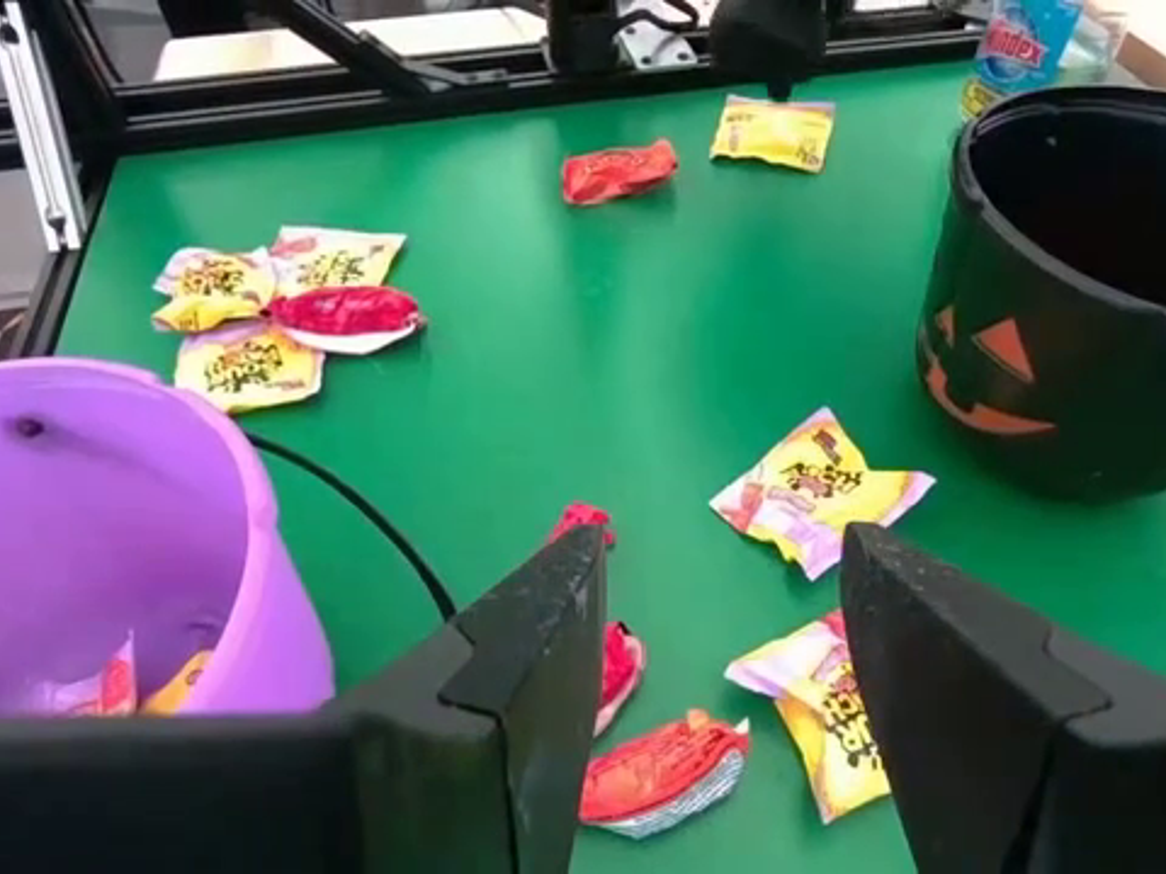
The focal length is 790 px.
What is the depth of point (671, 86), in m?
0.631
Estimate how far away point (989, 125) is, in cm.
35.5
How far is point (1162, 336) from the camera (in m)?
0.274
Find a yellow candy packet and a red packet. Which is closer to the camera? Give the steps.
Yellow candy packet: at (800, 671), depth ≈ 31.0 cm
Red packet: at (610, 173), depth ≈ 53.2 cm
Comparison: 31.0 < 53.2
Answer: yellow candy packet
